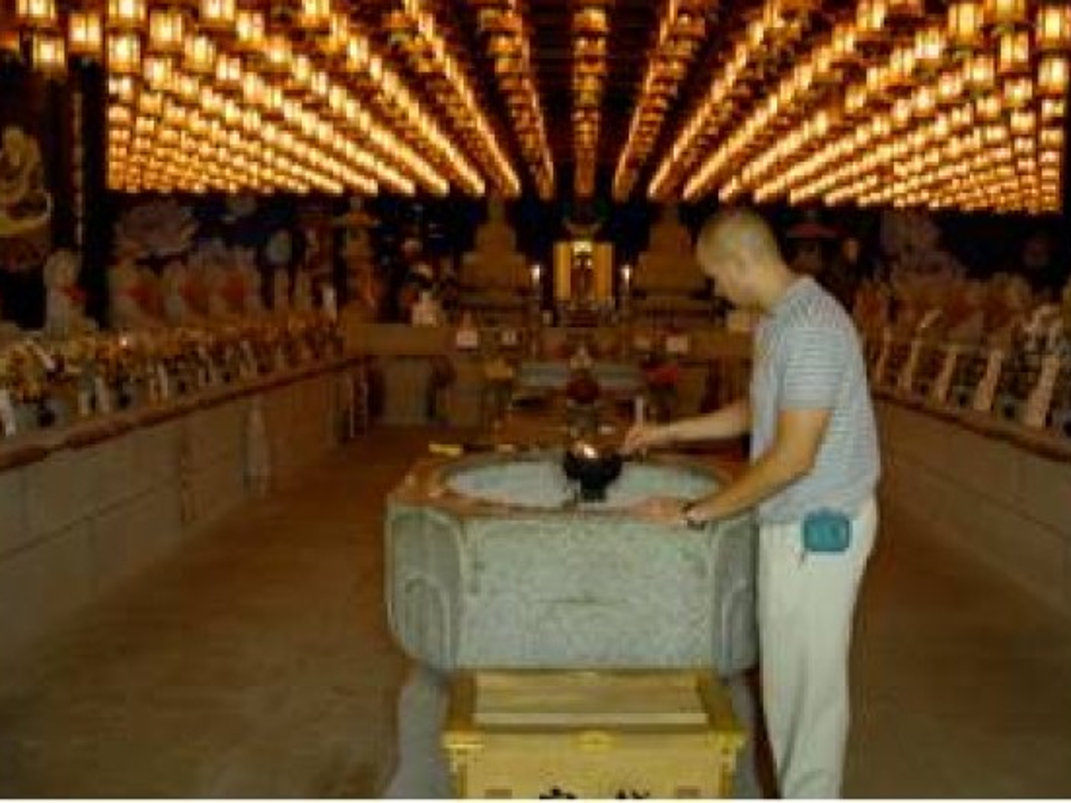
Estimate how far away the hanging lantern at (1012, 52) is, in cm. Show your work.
Endpoints: (1013, 31), (1014, 74)
Real size ≈ 31.0 cm
Size in the image = √((1014 - 1013)² + (74 - 31)²) = 43 px
Focal length ≈ 1530 px
Distance = focal length · real size / size in the image = 1530 · 31.0 / 43 = 1103.0 cm
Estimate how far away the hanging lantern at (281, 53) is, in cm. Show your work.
Endpoints: (273, 34), (283, 74)
Real size ≈ 31.0 cm
Size in the image = √((283 - 273)² + (74 - 34)²) = 41 px
Distance = focal length · real size / size in the image = 1530 · 31.0 / 41 = 1156.8 cm
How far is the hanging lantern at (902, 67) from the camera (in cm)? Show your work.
Endpoints: (907, 43), (895, 91)
Real size ≈ 40.1 cm
Size in the image = √((907 - 895)² + (91 - 43)²) = 49 px
Distance = focal length · real size / size in the image = 1530 · 40.1 / 49 = 1252.1 cm
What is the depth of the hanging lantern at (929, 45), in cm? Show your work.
Endpoints: (929, 26), (929, 69)
Real size ≈ 32.1 cm
Size in the image = 69 - 26 = 43 px
Distance = focal length · real size / size in the image = 1530 · 32.1 / 43 = 1142.2 cm
